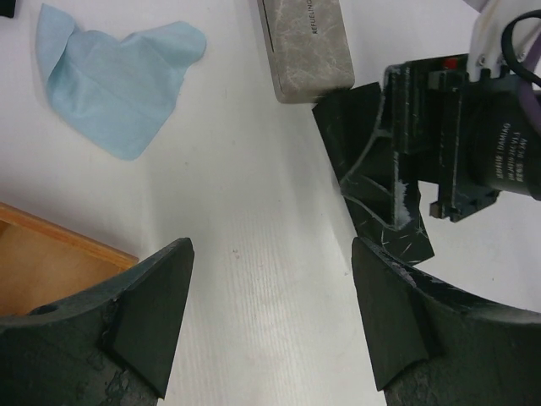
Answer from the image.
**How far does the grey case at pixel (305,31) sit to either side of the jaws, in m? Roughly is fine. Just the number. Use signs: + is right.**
0.03

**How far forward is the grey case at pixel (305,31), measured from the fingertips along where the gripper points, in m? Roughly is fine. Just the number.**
0.21

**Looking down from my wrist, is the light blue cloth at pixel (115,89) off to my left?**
Yes

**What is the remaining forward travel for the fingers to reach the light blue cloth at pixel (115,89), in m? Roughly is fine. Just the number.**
0.14

